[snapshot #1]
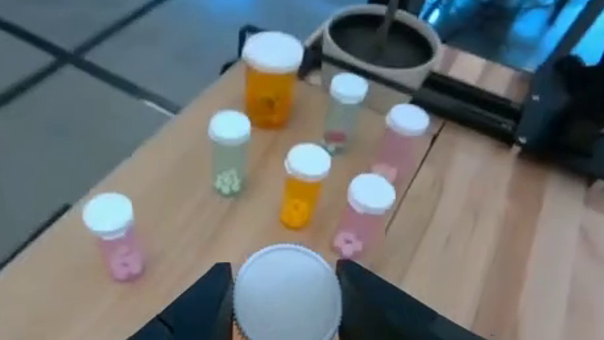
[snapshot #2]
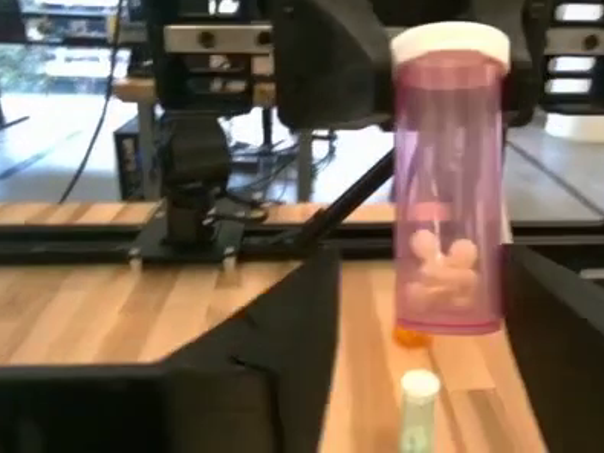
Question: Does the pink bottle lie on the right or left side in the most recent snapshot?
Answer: Right

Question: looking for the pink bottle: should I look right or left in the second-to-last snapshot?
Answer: Left

